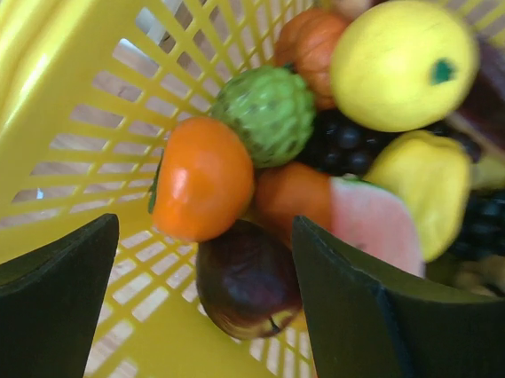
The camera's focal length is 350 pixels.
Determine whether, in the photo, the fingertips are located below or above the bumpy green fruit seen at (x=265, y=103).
below
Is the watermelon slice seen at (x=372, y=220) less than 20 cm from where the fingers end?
yes
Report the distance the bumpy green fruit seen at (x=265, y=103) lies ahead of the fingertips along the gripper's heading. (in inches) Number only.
4.3
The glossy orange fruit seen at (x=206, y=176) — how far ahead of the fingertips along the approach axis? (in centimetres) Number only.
4.8
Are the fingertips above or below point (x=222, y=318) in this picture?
above
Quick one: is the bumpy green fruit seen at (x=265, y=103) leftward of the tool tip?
no
